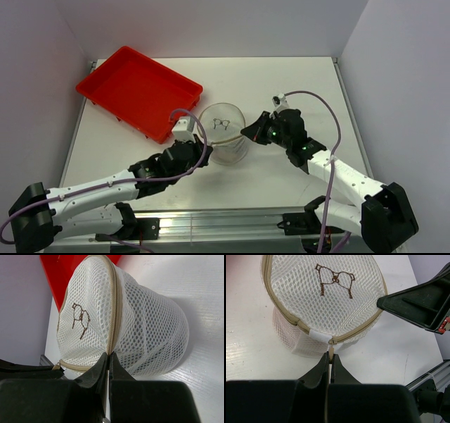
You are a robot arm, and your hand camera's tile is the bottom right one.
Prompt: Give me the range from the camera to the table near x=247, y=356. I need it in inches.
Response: Approx. 9.3 inches.

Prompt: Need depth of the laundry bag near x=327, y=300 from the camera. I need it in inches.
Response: Approx. 6.2 inches.

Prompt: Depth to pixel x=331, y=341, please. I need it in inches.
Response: Approx. 5.8 inches.

